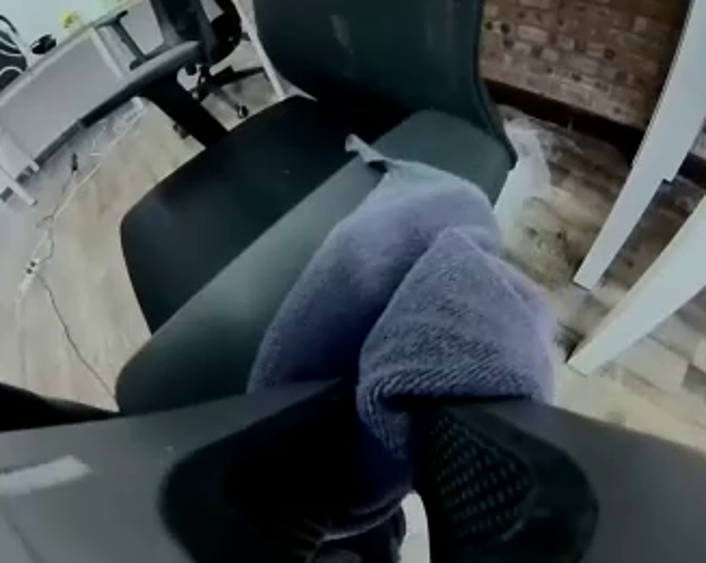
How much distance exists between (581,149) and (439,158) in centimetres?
105.7

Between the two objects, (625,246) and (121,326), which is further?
(121,326)

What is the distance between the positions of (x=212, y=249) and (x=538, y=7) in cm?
108.8

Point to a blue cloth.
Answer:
(417,283)

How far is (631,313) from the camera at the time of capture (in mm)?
358

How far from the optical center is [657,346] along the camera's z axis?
578mm

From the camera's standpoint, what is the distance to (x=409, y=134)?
0.567 ft

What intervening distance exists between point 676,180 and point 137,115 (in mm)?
3138

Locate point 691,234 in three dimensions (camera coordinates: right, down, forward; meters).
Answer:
(0.324, -0.031, 0.218)

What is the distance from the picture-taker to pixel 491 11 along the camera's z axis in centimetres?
78.8

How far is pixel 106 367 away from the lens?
102.6 centimetres

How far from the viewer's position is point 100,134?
2.141 meters

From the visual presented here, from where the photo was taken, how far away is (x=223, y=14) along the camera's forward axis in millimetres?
1194

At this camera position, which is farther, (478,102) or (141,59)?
(141,59)

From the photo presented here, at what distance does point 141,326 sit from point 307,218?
1167 mm

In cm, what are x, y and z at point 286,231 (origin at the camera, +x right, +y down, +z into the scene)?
(-3.2, -2.3, 15.2)

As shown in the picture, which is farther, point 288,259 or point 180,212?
point 180,212

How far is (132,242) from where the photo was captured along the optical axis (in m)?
0.500
